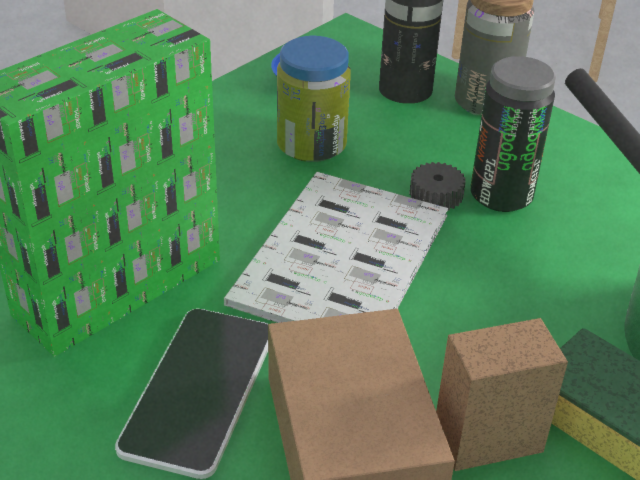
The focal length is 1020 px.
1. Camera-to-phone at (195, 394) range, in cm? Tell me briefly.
77.8 cm.
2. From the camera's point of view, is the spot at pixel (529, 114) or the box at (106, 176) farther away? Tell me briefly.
Probably the spot at pixel (529, 114).
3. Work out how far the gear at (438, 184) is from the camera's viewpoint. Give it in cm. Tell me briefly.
Around 97.0 cm.
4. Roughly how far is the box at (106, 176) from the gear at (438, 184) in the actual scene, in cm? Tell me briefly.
roughly 34.4 cm
